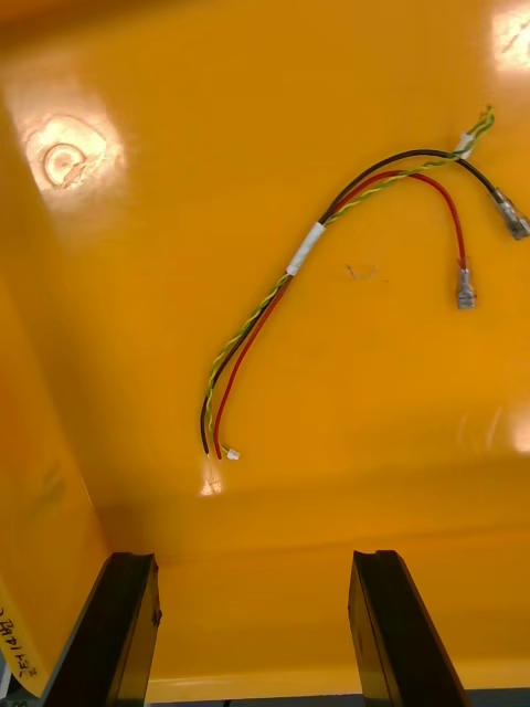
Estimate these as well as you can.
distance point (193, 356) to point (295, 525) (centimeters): 10.7
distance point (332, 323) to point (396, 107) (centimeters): 8.8
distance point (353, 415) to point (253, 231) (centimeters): 9.8
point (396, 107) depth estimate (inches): 6.5
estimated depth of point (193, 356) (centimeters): 20.7
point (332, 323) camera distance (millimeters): 196
